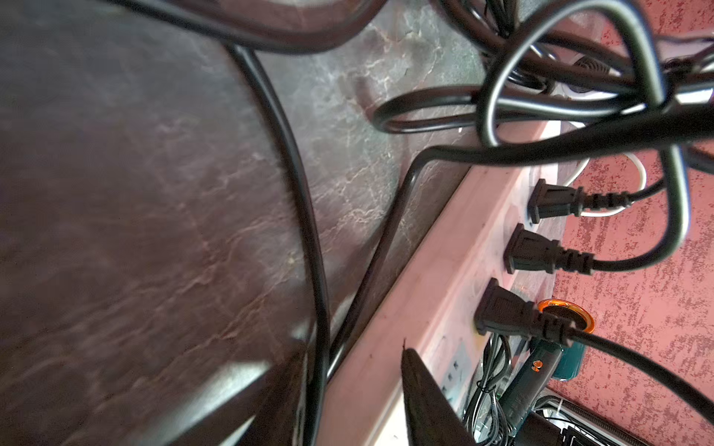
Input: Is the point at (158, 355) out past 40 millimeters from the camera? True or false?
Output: True
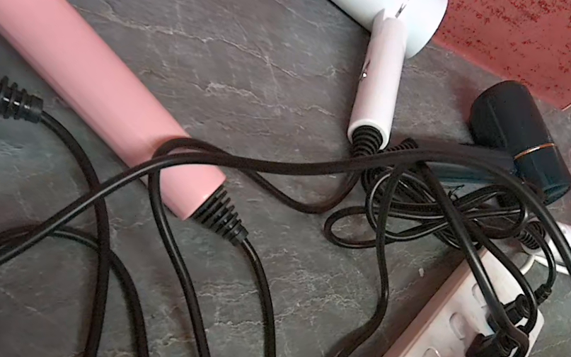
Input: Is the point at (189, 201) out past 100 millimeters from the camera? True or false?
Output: True
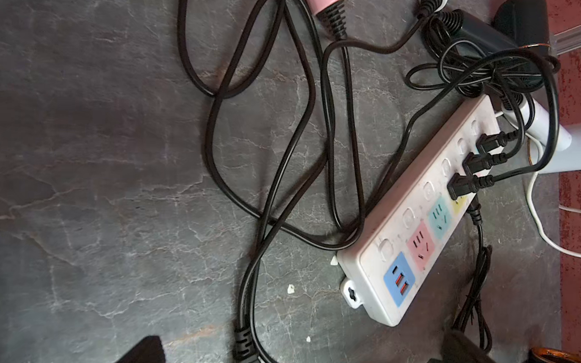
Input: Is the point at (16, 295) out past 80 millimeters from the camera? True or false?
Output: True
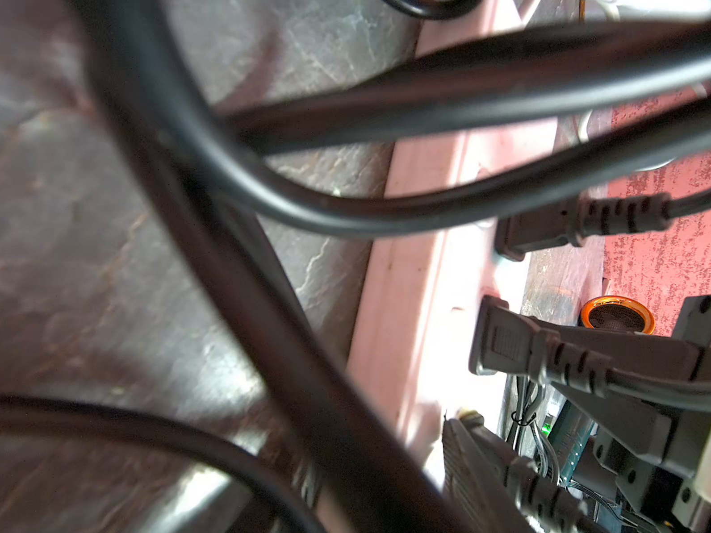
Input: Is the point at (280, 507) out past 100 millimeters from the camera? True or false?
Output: False
